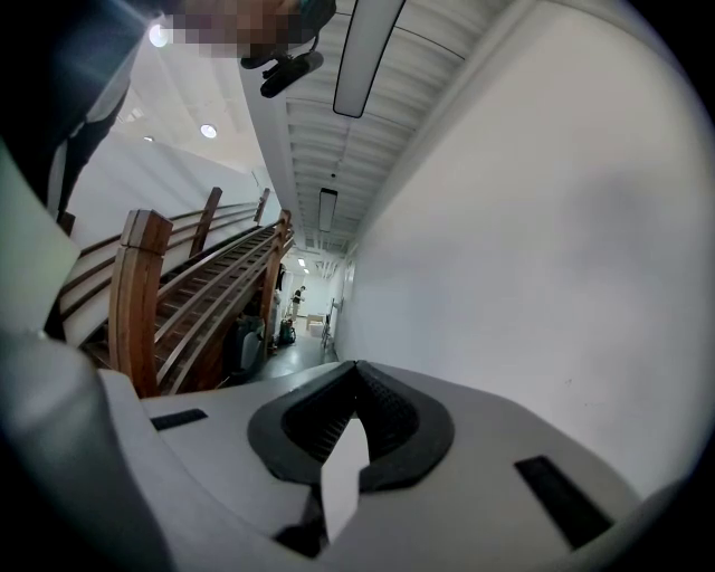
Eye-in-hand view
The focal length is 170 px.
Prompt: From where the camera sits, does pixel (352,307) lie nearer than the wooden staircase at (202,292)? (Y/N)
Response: N.

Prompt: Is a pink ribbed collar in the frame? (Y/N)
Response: N.

